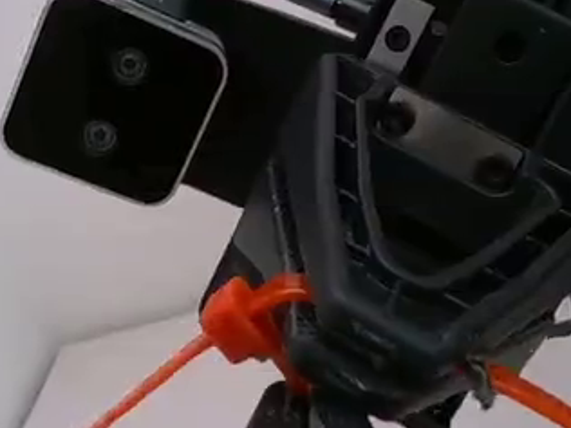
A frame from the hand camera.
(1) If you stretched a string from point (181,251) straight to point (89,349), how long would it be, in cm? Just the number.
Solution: 18.4
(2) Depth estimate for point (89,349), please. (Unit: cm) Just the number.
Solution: 98.5
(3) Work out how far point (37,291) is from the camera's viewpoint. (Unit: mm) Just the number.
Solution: 978
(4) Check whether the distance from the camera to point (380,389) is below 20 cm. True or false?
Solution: True
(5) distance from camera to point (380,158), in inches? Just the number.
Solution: 5.3
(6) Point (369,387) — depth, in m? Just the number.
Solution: 0.080
